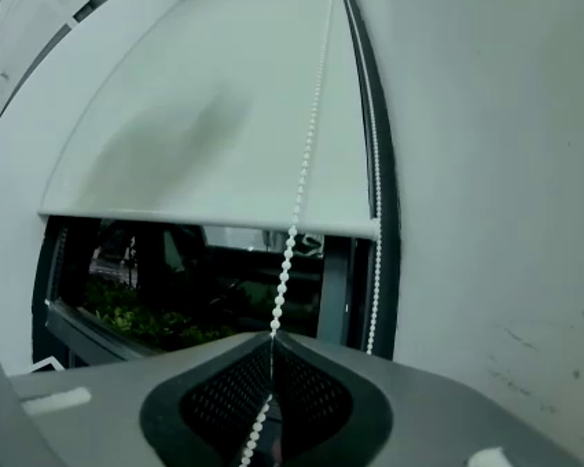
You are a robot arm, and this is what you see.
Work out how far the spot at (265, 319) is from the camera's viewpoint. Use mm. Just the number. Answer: 595
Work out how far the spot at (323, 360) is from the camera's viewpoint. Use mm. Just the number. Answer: 73
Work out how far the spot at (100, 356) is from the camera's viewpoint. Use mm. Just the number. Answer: 269
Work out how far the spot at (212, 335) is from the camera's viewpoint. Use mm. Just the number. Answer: 656
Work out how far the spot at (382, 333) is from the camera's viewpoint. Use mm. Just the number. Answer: 191
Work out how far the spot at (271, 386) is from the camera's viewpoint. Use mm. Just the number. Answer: 98
